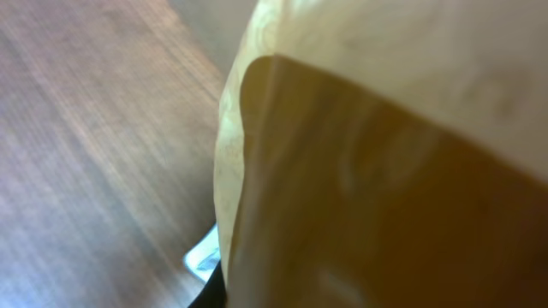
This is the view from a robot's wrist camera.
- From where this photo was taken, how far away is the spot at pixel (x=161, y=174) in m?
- 0.239m
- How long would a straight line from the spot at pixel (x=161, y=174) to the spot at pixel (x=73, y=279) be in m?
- 0.094m
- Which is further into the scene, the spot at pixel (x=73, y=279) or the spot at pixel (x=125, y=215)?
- The spot at pixel (x=125, y=215)
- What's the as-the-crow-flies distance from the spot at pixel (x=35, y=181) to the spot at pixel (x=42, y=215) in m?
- 0.025m
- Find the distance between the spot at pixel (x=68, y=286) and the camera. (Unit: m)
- 0.177m
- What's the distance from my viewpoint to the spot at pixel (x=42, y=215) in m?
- 0.186m
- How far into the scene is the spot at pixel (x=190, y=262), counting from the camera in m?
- 0.202m
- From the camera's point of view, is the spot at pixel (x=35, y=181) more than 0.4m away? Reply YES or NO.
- NO
